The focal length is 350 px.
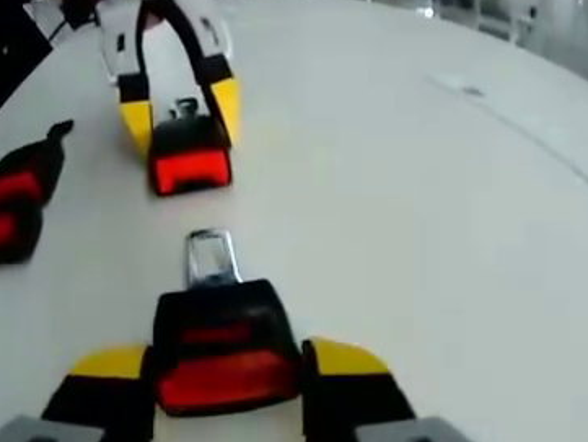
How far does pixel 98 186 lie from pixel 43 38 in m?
1.148

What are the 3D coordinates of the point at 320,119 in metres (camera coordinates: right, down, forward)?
(0.025, -0.087, 0.292)

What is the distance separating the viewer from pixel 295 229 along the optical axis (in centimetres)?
18.8

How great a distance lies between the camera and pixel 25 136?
0.282m

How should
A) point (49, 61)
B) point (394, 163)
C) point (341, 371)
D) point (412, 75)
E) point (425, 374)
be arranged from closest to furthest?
1. point (341, 371)
2. point (425, 374)
3. point (394, 163)
4. point (412, 75)
5. point (49, 61)

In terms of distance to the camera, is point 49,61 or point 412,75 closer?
point 412,75

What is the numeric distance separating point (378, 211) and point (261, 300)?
0.105m

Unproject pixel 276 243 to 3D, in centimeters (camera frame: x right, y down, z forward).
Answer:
(-0.9, 1.2, 17.9)

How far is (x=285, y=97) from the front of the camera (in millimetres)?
333

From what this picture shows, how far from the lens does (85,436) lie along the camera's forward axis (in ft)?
0.168

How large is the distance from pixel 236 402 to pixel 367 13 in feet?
3.385

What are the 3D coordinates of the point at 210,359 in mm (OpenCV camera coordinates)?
(-25, 45, 102)

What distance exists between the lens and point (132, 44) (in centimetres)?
20.0

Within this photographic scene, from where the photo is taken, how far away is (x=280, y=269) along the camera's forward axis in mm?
166

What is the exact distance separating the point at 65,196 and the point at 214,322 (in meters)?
0.167

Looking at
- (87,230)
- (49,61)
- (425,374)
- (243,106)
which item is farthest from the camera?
(49,61)

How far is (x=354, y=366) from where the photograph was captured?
0.310 ft

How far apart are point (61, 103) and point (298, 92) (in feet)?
0.994

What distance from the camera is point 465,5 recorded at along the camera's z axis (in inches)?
170.00

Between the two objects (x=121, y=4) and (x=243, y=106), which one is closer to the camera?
(x=121, y=4)

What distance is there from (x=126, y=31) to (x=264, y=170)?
0.465 feet

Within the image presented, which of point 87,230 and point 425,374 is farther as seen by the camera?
point 87,230

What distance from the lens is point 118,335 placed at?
0.131 meters
